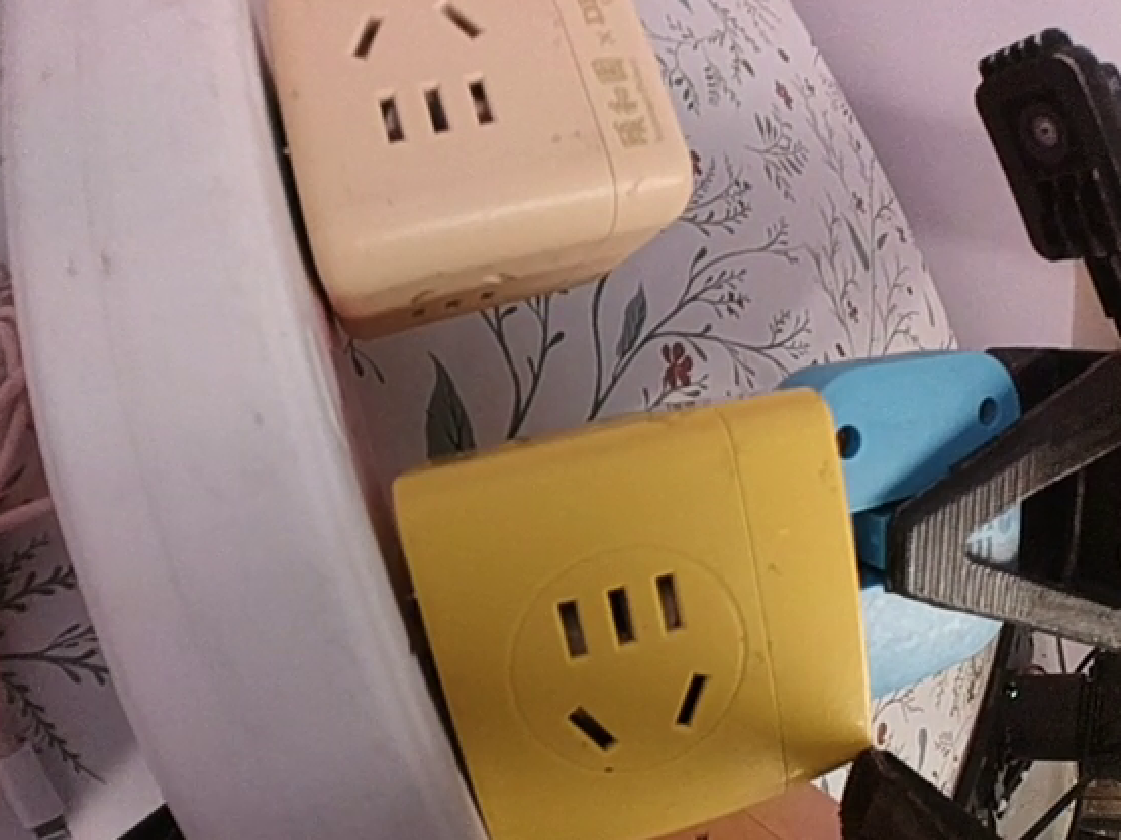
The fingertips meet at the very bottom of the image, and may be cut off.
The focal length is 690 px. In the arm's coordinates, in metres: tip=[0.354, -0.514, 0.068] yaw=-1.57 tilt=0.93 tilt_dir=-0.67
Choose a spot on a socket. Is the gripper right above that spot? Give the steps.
Socket: pixel (489, 152)
Going straight down, the gripper lands at: (559, 799)
Gap right in the picture ≈ -0.028 m
Gap up in the picture ≈ 0.082 m
Picture right, in the arm's axes = (cos(yaw), sin(yaw)) = (cos(-1.57), sin(-1.57)) = (0.001, -1.000)
Picture up, in the arm's axes = (-sin(yaw), cos(yaw)) = (1.000, 0.001)
Move = gap right × picture right + gap up × picture up = -0.028 × (0.001, -1.000) + 0.082 × (1.000, 0.001) = (0.082, 0.028) m
Target = tip + move = (0.354, -0.514) + (0.082, 0.028) = (0.436, -0.486) m
Distance to move = √(0.082² + 0.028²) = 0.087 m
Lined up (within 0.02 m)? 0.087 ≥ 0.02, so no
